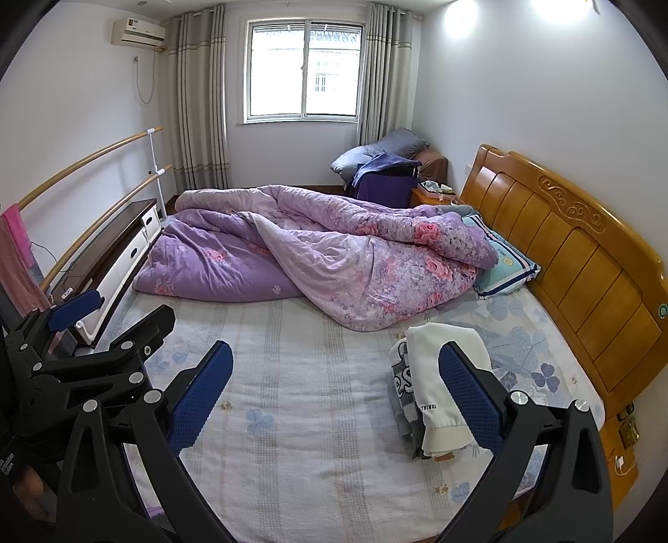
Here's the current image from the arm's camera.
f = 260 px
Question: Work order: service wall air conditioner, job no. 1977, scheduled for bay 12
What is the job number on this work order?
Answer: Job no. 1977

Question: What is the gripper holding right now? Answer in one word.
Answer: Nothing

Question: What distance is the big purple quilt at (334, 255) from the camera at? Use a full sentence.
Answer: In this image, the depth of the big purple quilt at (334, 255) is roughly 1015 millimeters.

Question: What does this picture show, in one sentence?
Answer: Two black grippers with blue pads reach over a bed with a flowered sheet, a rumpled purple and pink quilt and a wooden headboard, in a room with a curtained window.

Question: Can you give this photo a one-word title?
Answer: Bedroom

